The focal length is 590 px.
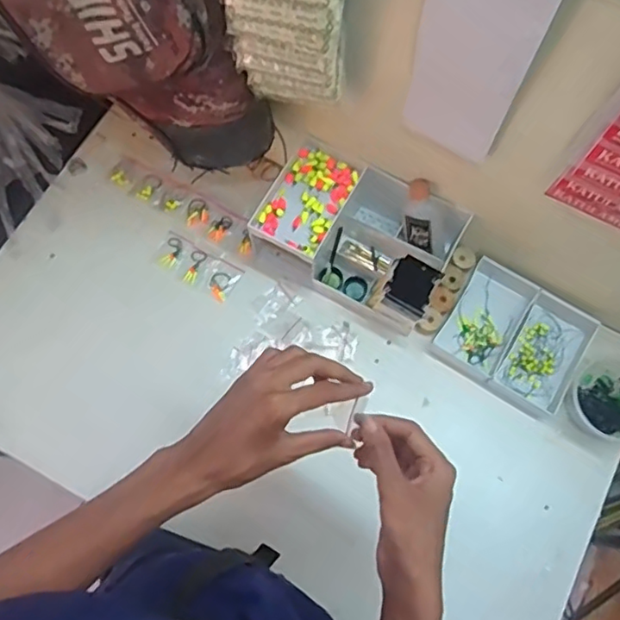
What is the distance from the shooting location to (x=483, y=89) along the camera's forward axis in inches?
19.20

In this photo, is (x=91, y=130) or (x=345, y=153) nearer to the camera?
(x=345, y=153)

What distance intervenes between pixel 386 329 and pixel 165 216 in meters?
0.33

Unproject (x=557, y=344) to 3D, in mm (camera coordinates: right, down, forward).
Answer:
(317, 44, 747)

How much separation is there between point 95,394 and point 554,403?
571mm

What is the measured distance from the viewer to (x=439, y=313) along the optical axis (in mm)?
741

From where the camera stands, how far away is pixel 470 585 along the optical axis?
66.8 cm

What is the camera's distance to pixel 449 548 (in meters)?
0.69

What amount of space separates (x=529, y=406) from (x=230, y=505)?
409mm

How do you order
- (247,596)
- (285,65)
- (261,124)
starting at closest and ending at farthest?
(247,596), (285,65), (261,124)

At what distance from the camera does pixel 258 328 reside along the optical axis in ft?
2.49

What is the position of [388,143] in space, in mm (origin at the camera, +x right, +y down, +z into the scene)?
(99, -209, 736)

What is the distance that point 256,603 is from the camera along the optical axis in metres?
0.47

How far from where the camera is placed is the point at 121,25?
1.571 ft

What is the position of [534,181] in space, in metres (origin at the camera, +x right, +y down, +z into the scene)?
(0.275, -0.158, 0.716)

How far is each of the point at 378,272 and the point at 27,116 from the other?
1.744 ft

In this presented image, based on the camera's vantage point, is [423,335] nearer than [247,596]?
No

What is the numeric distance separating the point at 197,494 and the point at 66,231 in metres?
0.49

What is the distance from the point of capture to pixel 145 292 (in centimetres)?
77.4

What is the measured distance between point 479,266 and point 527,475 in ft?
0.87

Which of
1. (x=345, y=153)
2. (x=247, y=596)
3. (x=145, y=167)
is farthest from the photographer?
(x=145, y=167)

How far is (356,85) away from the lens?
59.0 cm

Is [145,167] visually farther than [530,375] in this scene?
Yes
